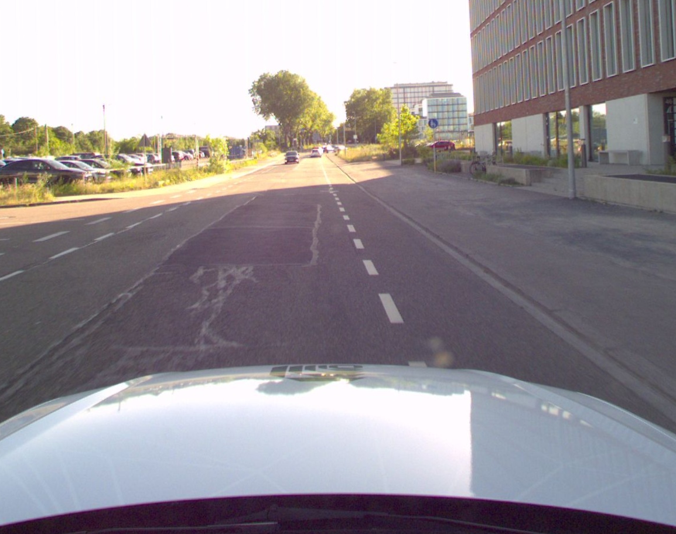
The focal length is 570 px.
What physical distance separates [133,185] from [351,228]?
19.9 meters

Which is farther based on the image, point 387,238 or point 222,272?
point 387,238

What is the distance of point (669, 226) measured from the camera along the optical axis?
10691 millimetres

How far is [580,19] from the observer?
25.0 metres

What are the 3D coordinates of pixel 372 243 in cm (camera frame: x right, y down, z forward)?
(56, -44, 994)

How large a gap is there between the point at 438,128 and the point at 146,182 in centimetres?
1703

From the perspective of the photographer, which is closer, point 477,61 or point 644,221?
point 644,221

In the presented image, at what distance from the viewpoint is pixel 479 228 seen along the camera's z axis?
36.5 feet

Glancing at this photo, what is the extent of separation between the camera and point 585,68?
83.1 ft

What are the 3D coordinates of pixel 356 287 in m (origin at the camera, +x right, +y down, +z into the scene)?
(0.19, 0.20, 6.67)

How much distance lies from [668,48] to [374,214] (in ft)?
41.4

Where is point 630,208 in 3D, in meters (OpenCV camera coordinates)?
(6.70, -1.40, 13.47)

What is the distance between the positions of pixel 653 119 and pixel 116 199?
21147mm

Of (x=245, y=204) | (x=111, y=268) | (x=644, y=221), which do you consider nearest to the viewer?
(x=111, y=268)

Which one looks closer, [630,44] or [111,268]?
[111,268]

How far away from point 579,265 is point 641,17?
17312 mm

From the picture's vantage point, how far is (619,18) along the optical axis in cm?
2160

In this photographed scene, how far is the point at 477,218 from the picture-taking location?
42.5 ft

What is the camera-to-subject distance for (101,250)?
9753 millimetres

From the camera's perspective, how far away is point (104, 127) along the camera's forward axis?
7161 cm

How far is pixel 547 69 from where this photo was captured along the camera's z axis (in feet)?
97.6

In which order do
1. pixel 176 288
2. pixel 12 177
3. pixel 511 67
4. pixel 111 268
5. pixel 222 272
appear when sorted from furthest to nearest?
pixel 511 67 → pixel 12 177 → pixel 111 268 → pixel 222 272 → pixel 176 288

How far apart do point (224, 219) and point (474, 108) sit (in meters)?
38.3
